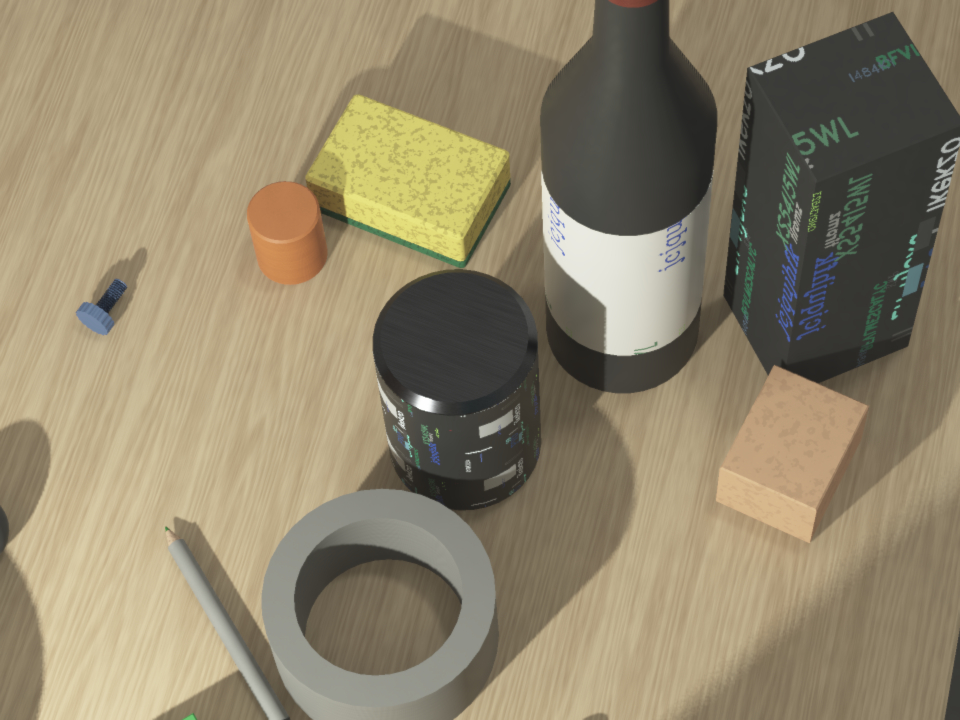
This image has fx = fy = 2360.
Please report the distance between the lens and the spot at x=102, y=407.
About 45.8 in

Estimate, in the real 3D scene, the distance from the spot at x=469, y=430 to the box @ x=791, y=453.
About 6.2 in

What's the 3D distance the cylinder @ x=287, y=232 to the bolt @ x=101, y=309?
About 4.0 in

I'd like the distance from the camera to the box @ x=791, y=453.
About 43.1 in

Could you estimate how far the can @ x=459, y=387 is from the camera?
About 40.8 in

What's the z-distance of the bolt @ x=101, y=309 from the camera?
About 46.0 in

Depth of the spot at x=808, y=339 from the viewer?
About 43.5 in

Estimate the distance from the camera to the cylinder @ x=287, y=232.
About 45.5 in

